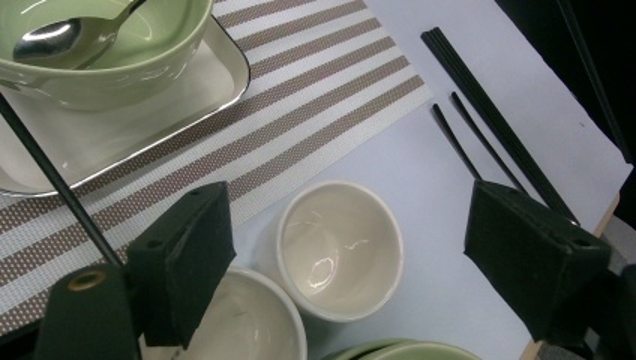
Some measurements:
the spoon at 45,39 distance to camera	0.16 m
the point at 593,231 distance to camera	0.32 m
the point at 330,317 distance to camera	0.13 m
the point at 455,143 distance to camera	0.29 m
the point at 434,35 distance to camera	0.32 m
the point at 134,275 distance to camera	0.06 m
